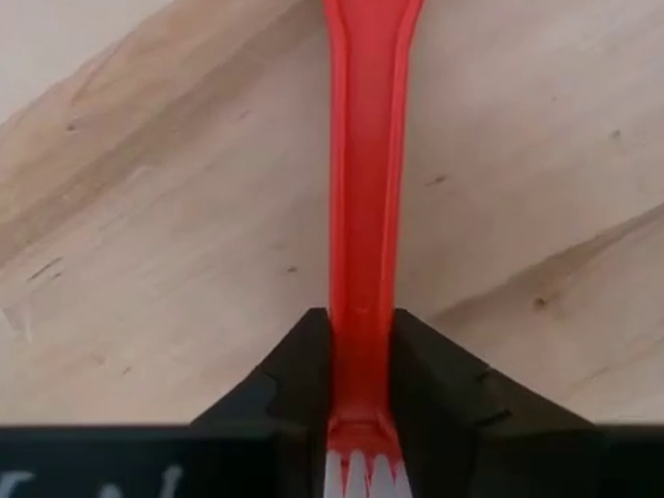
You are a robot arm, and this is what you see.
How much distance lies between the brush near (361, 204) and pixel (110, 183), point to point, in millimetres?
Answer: Somewhere around 66 mm.
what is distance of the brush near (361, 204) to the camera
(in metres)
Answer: The brush near (361, 204) sits about 0.088 m away.
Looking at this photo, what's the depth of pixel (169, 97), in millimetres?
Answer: The depth is 108 mm.
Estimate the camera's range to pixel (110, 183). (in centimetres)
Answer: I'd estimate 11.4 cm.
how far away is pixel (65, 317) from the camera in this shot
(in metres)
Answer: 0.125 m from the camera.
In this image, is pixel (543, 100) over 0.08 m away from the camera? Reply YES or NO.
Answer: YES
